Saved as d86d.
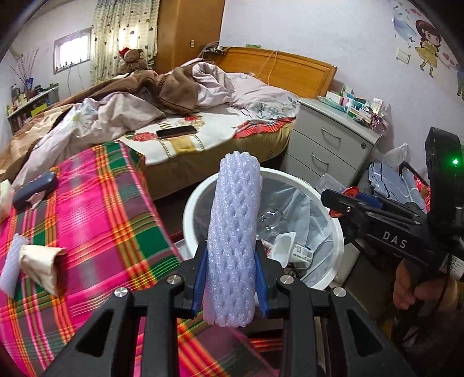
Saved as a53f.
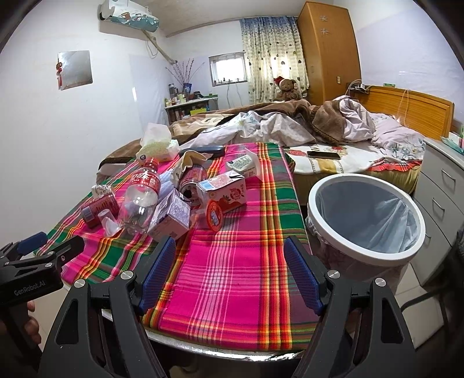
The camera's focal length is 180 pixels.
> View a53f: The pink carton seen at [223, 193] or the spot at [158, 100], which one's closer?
The pink carton seen at [223, 193]
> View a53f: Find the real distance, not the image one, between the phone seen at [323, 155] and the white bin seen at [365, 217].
Approx. 0.478 m
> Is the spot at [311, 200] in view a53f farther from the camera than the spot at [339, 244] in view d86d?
Yes
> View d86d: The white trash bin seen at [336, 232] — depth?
Approx. 0.235 m
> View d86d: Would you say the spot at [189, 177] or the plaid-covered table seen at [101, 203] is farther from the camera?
The spot at [189, 177]
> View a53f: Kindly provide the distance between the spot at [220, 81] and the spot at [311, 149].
Approx. 2.355 m
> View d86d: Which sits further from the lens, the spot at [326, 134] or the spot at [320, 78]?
The spot at [320, 78]
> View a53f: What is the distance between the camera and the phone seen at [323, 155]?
Approx. 0.714 m
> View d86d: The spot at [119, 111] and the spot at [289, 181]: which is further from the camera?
The spot at [119, 111]
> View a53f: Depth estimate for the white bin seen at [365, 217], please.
Approx. 0.311 m
